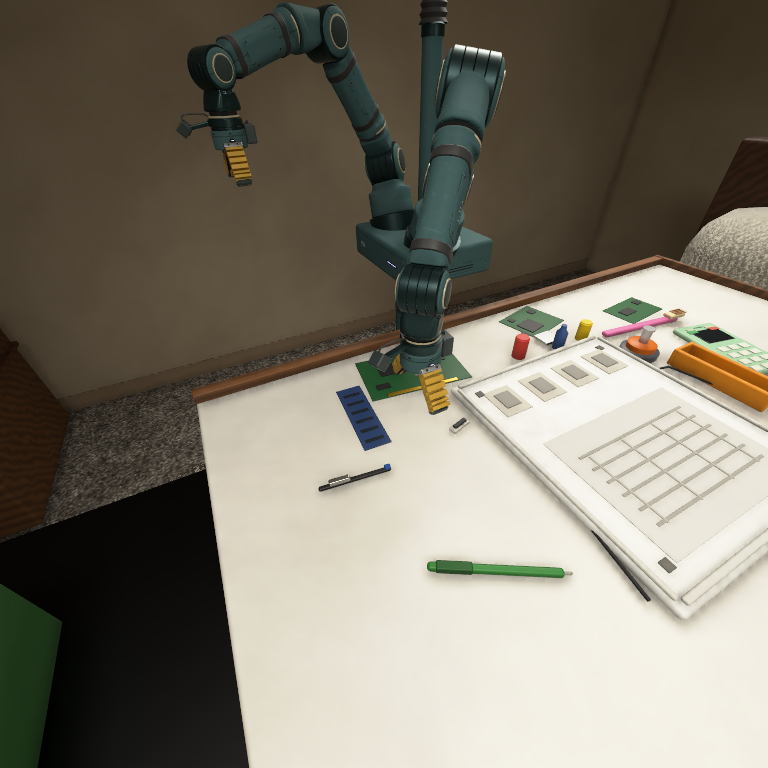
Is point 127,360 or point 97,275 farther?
point 127,360

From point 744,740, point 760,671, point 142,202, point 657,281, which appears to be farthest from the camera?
point 142,202

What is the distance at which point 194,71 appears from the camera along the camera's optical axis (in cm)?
70.5

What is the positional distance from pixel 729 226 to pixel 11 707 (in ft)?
7.849

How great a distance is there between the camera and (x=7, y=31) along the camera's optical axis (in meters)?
1.208

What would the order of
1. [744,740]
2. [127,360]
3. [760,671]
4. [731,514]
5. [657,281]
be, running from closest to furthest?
1. [744,740]
2. [760,671]
3. [731,514]
4. [657,281]
5. [127,360]

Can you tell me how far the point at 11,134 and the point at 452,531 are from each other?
2015mm

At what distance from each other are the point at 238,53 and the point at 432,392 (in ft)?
2.530

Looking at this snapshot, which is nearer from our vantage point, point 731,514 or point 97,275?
point 731,514

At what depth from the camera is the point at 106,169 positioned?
4.926ft

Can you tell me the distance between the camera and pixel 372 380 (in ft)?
2.967

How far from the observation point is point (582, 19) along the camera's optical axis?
2.023 m

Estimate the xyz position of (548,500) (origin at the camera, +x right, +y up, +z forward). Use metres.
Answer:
(0.287, -0.203, 0.636)

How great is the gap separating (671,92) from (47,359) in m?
3.933

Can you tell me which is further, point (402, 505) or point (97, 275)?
point (97, 275)

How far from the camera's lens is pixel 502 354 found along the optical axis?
38.55 inches

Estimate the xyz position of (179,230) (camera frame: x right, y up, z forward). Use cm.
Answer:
(-97.1, 72.9, 173.2)

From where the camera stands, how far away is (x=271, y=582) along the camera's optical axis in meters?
0.543

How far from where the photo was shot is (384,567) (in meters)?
0.555

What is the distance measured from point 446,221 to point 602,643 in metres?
0.598

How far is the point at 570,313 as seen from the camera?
113.9 cm

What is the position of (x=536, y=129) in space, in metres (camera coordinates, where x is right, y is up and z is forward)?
(0.950, 1.586, 2.273)

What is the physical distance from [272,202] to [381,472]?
5.513 feet
